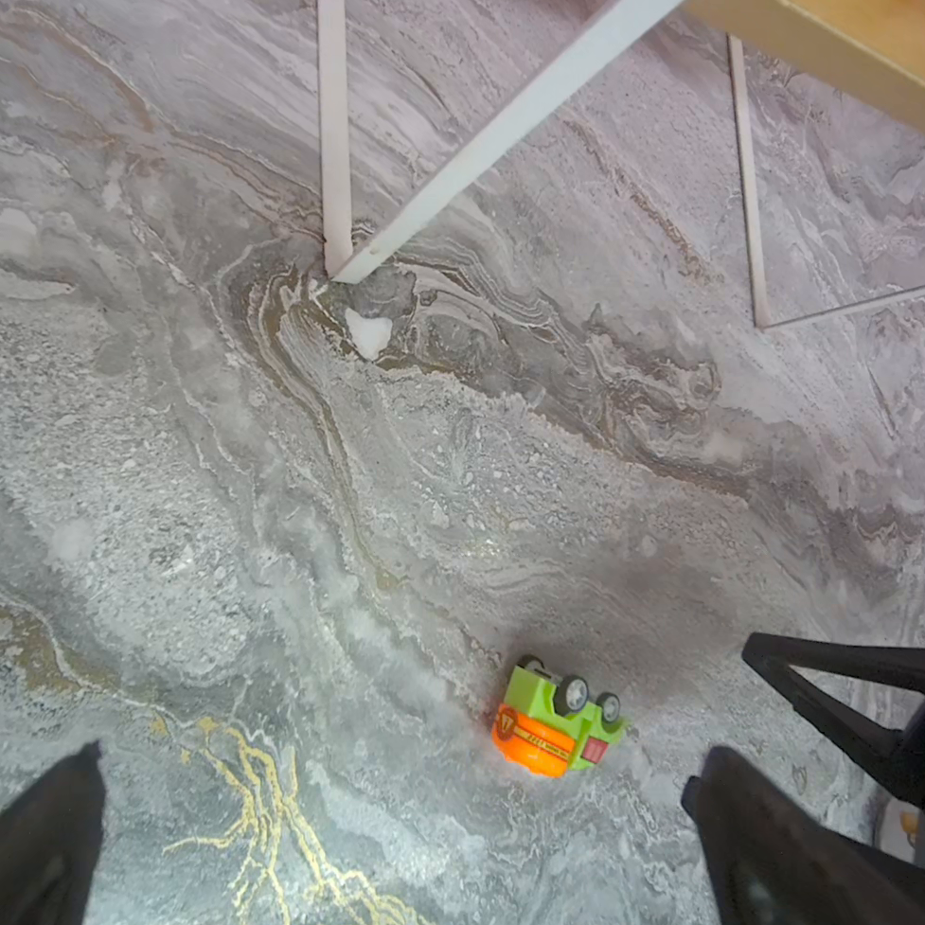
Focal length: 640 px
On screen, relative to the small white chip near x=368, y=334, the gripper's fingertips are lower.
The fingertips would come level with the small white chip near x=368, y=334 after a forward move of 18 centimeters.
